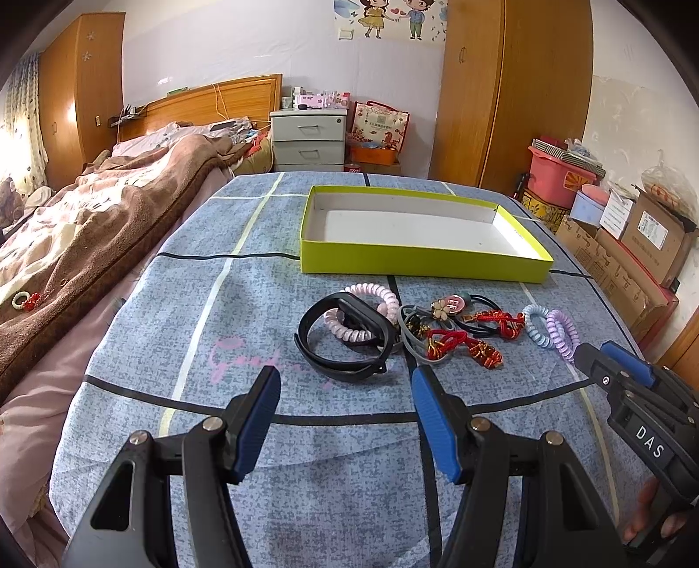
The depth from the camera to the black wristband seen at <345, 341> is 0.19 m.
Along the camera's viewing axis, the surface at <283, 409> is 0.14 m out.
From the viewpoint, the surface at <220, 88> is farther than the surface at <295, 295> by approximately 1.09 m.
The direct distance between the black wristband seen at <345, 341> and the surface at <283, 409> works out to 0.07 m.
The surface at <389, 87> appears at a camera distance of 1.44 m.
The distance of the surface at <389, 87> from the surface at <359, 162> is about 0.61 m.
